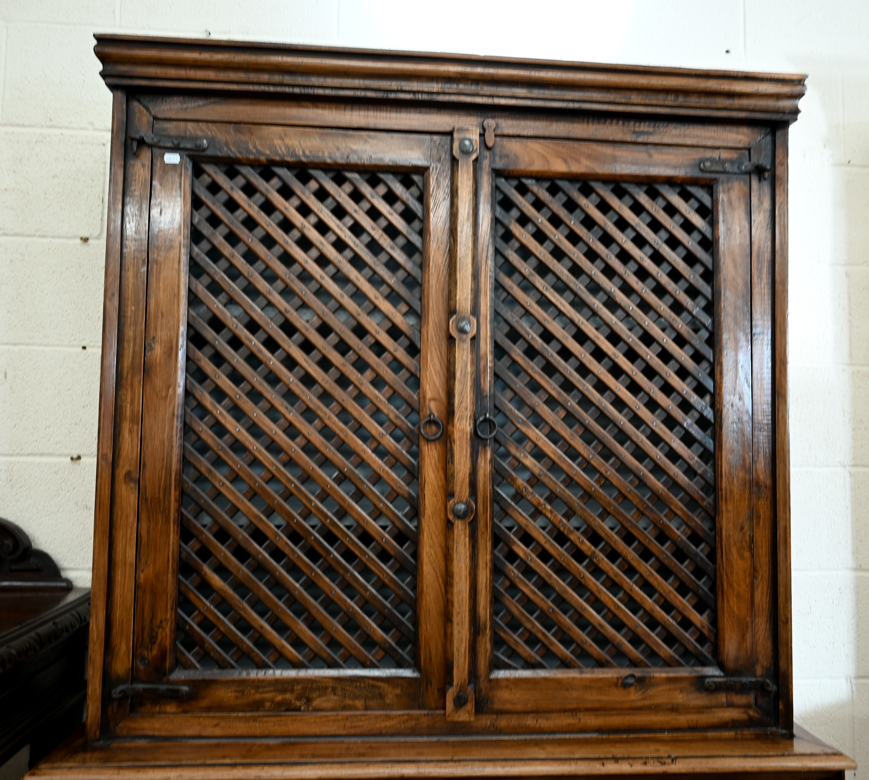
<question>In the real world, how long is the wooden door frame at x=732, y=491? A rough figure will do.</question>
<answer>0.9 m</answer>
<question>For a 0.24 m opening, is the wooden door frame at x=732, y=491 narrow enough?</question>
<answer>no</answer>
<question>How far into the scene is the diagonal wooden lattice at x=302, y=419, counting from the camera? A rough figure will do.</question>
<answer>1.4 m</answer>
